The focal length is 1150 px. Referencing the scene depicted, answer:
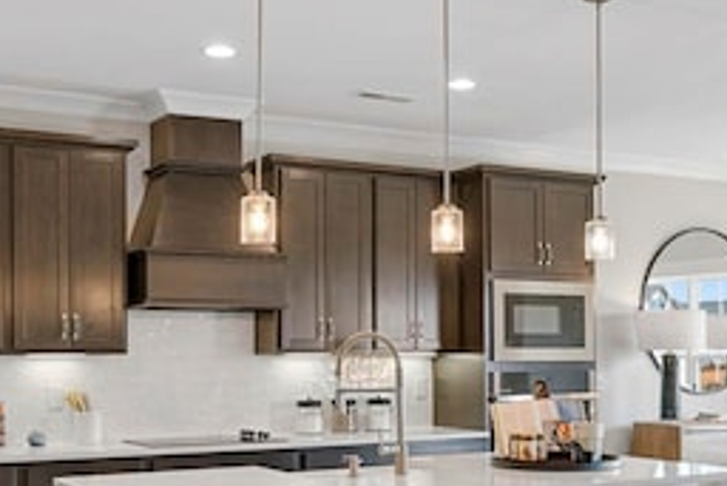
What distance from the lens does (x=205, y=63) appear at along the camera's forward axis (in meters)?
5.52

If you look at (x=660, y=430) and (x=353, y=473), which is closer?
(x=353, y=473)

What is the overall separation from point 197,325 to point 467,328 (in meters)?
1.67

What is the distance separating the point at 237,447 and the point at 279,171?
163 centimetres

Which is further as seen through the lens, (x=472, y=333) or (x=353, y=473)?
(x=472, y=333)

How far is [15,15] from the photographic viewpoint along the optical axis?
187 inches

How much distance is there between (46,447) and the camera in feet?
18.3

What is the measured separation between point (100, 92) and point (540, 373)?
316 cm

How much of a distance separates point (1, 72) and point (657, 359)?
4.88m

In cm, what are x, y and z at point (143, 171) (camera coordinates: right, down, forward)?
(-120, -38, 630)

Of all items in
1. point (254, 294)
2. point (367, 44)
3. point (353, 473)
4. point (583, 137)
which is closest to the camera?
point (353, 473)

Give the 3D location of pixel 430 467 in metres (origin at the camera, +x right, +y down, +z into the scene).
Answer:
(0.27, 0.90, 4.51)

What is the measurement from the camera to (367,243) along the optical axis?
22.2ft

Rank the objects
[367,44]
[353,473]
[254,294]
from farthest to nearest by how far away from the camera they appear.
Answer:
[254,294]
[367,44]
[353,473]

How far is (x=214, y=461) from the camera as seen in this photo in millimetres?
5746

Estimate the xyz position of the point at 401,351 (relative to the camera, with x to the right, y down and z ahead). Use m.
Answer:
(0.23, 0.66, 6.93)

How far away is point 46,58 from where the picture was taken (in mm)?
5386

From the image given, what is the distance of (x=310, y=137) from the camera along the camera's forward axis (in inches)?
272

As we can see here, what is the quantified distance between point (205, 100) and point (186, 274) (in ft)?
3.07

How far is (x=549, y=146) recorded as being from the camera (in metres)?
7.68

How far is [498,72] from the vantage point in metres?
5.74

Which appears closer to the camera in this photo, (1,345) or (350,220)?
(1,345)

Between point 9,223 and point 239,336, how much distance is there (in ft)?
4.94
